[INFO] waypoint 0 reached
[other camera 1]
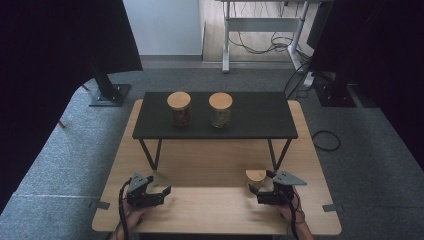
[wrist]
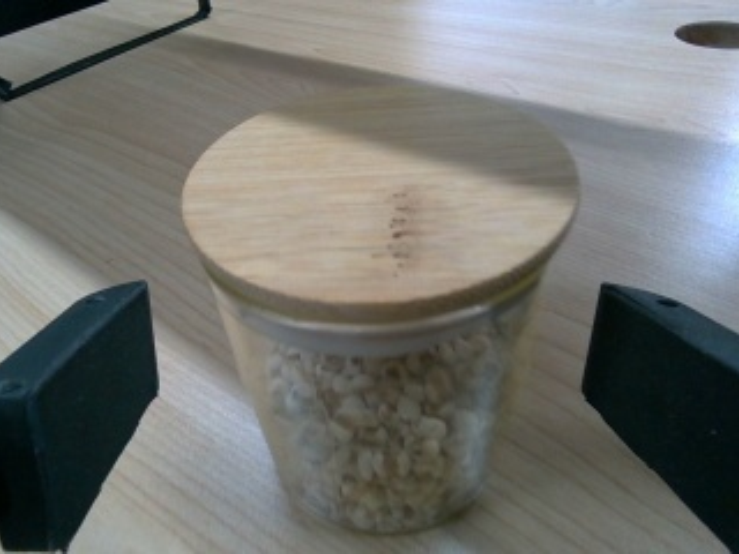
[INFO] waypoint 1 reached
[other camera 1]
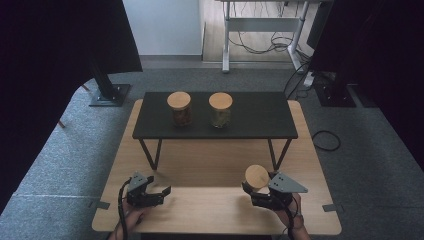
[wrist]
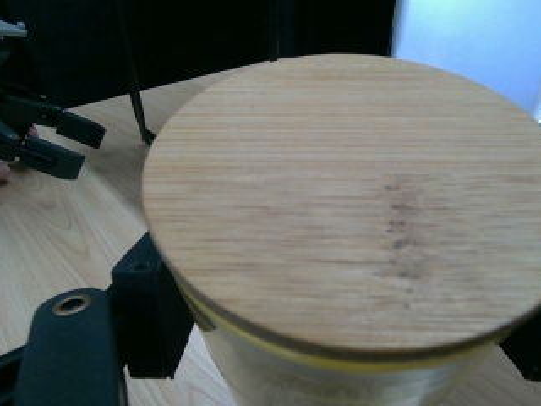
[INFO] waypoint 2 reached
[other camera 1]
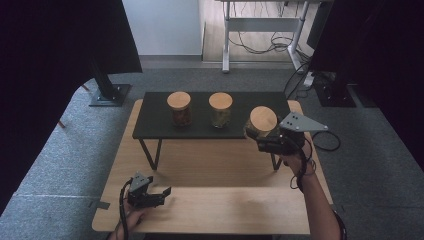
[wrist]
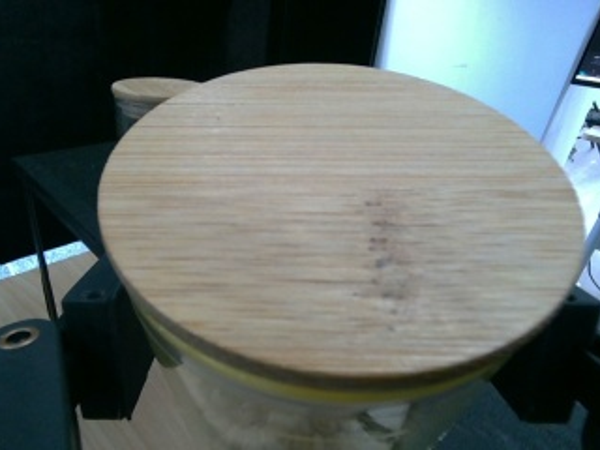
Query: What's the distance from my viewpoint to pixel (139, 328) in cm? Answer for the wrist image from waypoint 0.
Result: 8.6 cm
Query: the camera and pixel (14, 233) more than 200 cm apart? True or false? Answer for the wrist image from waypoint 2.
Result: False
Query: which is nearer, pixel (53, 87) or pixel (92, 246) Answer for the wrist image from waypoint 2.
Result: Pixel (92, 246)
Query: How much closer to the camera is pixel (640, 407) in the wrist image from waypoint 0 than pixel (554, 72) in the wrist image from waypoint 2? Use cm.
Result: 136.3 cm
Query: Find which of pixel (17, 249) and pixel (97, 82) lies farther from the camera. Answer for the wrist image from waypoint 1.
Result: Pixel (97, 82)
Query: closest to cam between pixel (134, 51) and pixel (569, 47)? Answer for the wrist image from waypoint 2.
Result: Pixel (134, 51)
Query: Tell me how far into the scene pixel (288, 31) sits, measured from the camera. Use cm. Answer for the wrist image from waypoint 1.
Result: 159.6 cm
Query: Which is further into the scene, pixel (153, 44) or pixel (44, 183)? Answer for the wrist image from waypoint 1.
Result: Pixel (153, 44)
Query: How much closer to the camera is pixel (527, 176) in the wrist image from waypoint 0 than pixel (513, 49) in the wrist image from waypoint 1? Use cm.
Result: 137.4 cm
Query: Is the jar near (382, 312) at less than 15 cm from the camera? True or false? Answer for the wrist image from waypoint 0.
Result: True
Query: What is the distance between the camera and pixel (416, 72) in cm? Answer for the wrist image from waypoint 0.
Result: 32.1 cm
